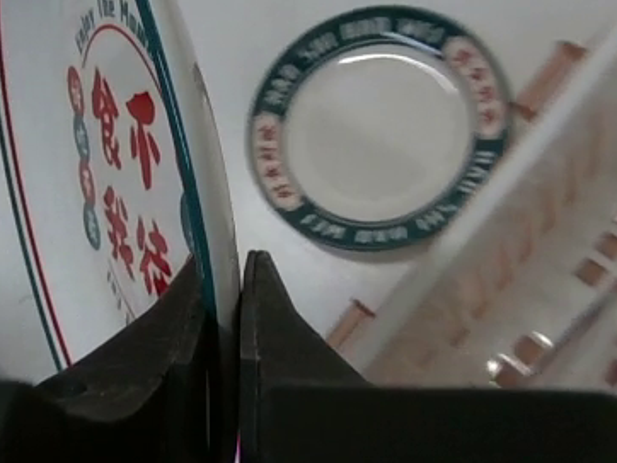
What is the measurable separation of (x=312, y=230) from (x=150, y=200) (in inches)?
12.99

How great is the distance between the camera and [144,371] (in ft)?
0.264

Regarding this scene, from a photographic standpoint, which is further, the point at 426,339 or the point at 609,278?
the point at 609,278

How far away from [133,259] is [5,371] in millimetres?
449

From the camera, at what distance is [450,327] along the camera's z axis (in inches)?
15.21

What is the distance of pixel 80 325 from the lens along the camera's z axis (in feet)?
0.771

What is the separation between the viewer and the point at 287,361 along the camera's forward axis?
0.085m

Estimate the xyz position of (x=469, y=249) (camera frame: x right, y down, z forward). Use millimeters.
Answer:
(76, 8, 324)

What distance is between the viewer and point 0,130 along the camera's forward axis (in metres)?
0.243

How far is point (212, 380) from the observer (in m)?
0.093

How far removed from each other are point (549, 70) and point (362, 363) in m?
0.180

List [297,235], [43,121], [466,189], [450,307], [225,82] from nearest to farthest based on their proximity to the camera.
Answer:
[43,121]
[450,307]
[466,189]
[297,235]
[225,82]

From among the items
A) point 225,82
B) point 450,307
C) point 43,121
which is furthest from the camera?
point 225,82

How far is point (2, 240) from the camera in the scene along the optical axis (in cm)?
60.8

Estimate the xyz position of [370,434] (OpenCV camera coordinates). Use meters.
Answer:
(0.003, 0.010, 0.033)

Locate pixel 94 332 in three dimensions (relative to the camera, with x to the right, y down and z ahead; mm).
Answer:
(-74, 35, 230)

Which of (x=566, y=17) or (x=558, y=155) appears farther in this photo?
(x=566, y=17)

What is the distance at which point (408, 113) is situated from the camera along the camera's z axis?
515mm

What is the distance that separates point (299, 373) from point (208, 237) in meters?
0.036

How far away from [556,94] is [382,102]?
19.6cm

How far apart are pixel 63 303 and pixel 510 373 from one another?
1.018 feet

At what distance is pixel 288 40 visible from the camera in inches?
22.31

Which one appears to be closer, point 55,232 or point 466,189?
point 55,232
